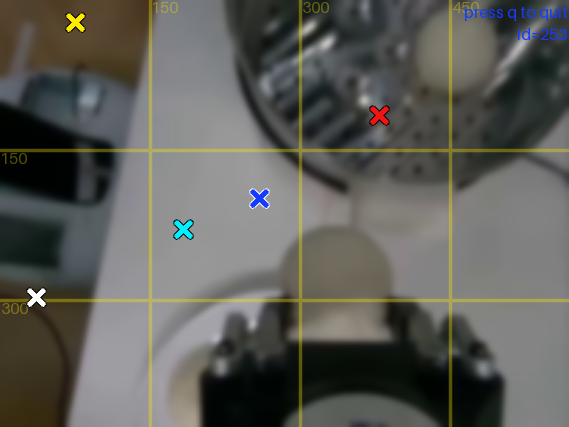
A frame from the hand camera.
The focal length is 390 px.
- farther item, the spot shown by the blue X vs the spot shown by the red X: the spot shown by the blue X
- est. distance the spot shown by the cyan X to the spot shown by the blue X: 0.099 m
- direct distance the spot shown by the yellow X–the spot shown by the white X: 0.925 m
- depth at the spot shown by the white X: 1.218 m
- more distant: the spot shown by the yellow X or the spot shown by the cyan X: the spot shown by the yellow X
